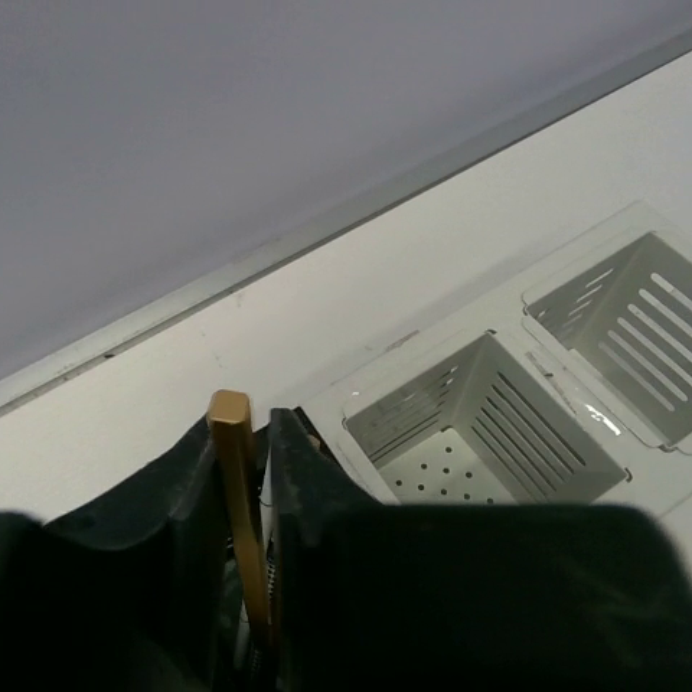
Operator: Give me the range from the camera to the tan wooden pencil @ 235,490. Use millimeters. Digits only.
Robot: 125
Operator: If I wanted my jaws lined up with the tan wooden pencil @ 235,490, how far would I slide sideways in millimeters?
Robot: left by 3
